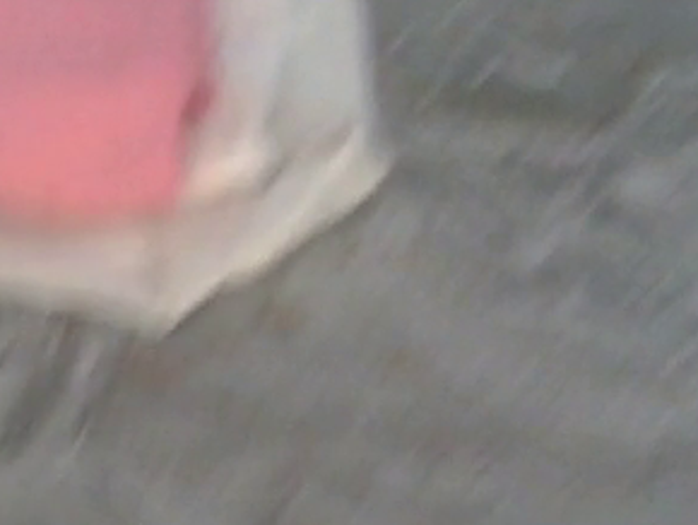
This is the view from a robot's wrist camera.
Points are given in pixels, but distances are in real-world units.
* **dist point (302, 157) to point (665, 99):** 15.1 centimeters
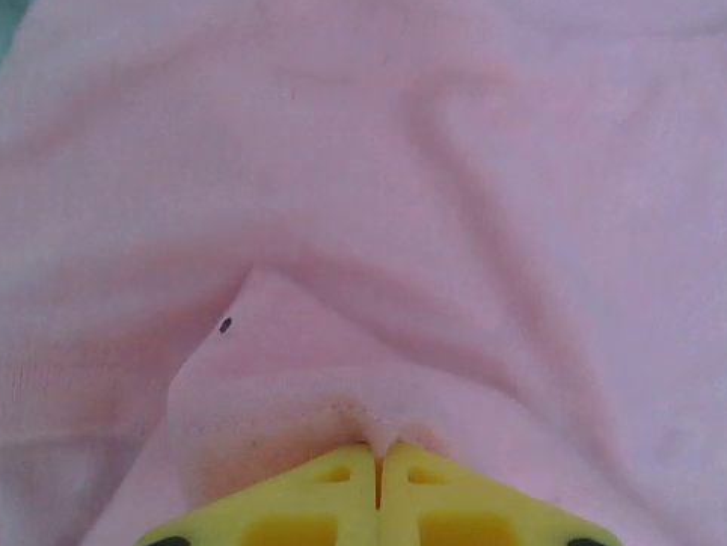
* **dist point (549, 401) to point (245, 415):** 7.4 centimeters
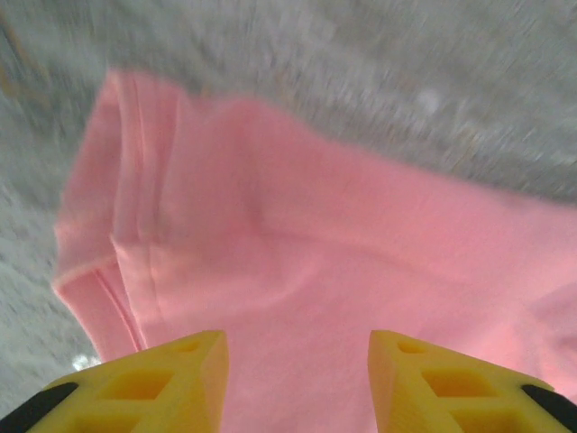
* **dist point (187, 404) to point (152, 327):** 7.8 centimeters
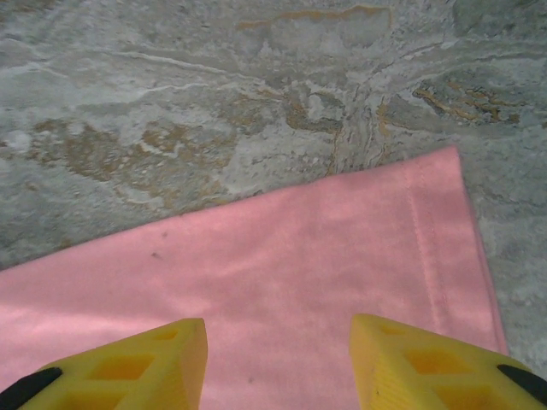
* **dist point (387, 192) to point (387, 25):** 7.1 centimeters
